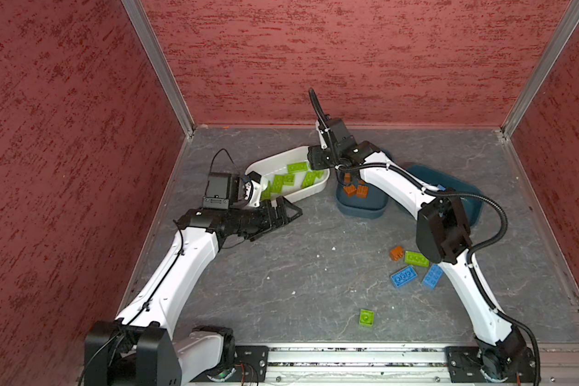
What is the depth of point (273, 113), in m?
1.238
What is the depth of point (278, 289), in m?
0.863
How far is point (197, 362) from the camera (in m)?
0.562
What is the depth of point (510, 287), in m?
0.879
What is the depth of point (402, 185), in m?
0.671
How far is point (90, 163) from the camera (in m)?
0.773
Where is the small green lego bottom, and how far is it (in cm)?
(367, 317), 83.4 cm
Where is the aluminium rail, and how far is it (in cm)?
(562, 365), 76.9 cm
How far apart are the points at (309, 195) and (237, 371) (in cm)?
48.3
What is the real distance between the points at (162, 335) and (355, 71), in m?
0.890
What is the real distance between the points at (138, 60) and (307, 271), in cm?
77.4
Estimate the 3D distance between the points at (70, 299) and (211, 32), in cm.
75.5
